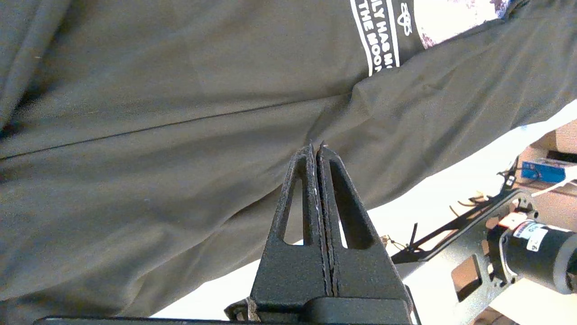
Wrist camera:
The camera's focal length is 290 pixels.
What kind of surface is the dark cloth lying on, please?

A plain white surface

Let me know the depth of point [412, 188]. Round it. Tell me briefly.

Somewhere near 29 centimeters.

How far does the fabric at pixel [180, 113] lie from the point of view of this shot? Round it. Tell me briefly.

The depth is 17 centimeters.

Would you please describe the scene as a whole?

A black gripper points towards a large piece of dark, wrinkled cloth that has white lettering and a colourful printed patch near the top. The cloth is spread over a white surface. On the right, there is part of a black mechanical device with a cylindrical part bearing a white label.

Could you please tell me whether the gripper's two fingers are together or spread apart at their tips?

Together at the tips

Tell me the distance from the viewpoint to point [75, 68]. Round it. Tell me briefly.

It's roughly 14 centimeters from the lens.

